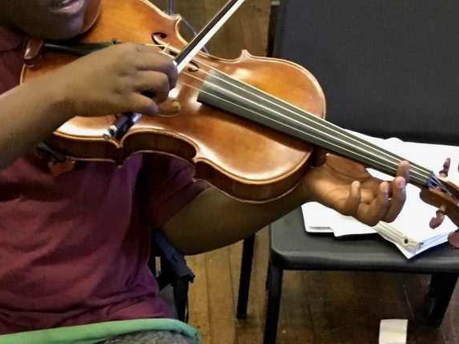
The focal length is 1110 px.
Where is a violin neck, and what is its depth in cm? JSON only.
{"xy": [301, 125], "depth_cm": 113.9}
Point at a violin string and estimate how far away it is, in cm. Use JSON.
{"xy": [326, 127], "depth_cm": 114.3}
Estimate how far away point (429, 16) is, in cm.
153.2
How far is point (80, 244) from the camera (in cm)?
121.8
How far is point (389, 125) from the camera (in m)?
1.61
